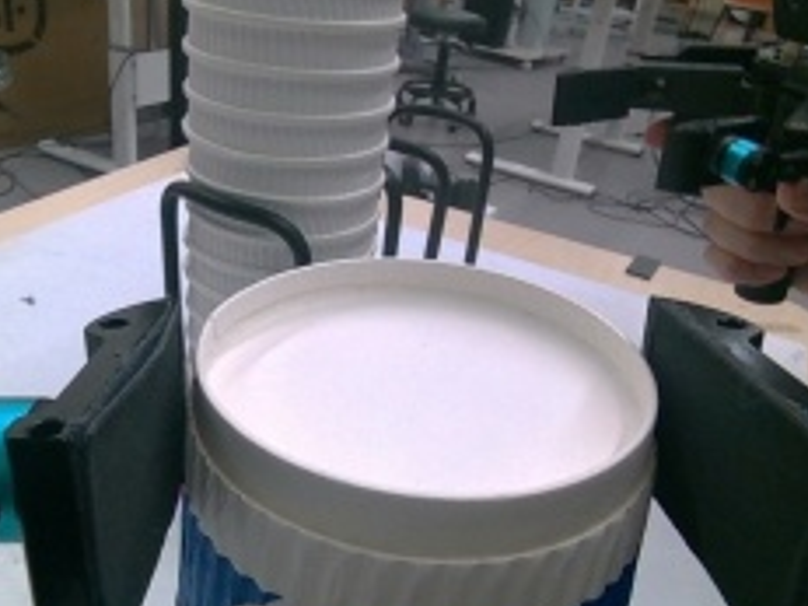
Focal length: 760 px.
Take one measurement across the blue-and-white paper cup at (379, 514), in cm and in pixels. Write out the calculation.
True size ≈ 5.3 cm
Opposite edges: (186, 505), (644, 528)
Size in the image = √((644 − 186)² + (528 − 505)²) = 459 px
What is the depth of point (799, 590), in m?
0.073
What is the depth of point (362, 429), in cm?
8.7
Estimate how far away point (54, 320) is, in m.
0.432
